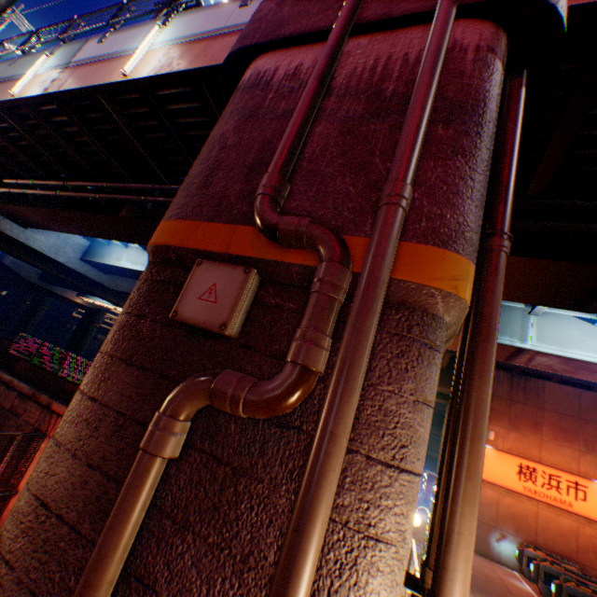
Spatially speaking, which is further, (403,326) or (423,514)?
(423,514)

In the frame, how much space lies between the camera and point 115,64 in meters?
7.74

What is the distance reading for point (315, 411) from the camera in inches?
79.0

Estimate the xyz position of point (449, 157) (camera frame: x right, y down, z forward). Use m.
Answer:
(1.26, -1.18, 2.50)

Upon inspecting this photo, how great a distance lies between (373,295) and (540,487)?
60.9 feet

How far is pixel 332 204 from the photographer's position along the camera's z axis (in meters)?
2.63

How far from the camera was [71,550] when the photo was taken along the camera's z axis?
212cm

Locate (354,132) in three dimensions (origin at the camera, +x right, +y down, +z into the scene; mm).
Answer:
(543, -1621, 2922)

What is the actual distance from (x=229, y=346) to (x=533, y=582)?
60.0 feet

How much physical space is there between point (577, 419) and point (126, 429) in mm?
20209

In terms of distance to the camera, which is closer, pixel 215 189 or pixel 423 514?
pixel 215 189

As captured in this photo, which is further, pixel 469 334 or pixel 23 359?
pixel 23 359

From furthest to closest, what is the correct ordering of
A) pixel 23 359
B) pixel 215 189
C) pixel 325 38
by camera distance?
pixel 23 359 > pixel 325 38 > pixel 215 189

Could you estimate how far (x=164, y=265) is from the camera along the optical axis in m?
3.05

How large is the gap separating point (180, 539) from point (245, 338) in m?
1.37

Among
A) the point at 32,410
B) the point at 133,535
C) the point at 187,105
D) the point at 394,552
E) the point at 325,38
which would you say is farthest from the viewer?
the point at 32,410

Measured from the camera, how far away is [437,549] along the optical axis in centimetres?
191

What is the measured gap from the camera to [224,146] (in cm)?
348

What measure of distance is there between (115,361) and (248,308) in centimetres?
136

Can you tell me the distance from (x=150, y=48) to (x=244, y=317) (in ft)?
28.3

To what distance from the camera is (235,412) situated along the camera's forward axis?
1.90 meters

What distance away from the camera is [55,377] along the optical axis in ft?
51.1

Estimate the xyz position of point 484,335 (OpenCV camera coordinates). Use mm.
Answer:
(1423, 282, 2283)
